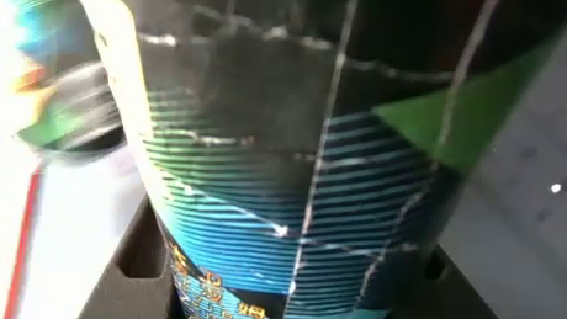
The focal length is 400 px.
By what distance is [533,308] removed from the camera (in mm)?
229

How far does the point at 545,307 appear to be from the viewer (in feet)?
0.748

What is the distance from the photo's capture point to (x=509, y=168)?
0.832 feet

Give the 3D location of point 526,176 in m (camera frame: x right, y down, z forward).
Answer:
(0.136, 0.010, 0.242)

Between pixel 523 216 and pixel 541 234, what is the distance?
0.014m

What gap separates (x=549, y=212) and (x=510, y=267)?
0.126 feet

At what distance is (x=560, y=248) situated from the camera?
22.8 cm

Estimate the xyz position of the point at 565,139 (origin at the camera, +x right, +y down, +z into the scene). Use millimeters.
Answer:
(139, -10, 216)

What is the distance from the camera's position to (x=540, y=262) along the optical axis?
0.240 m

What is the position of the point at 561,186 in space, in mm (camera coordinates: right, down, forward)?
(142, 14, 222)

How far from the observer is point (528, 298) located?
23.2 cm

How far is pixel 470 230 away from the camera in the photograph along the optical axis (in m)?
0.265

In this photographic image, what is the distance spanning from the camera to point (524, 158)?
9.52 inches

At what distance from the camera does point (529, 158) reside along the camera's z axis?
0.785 ft
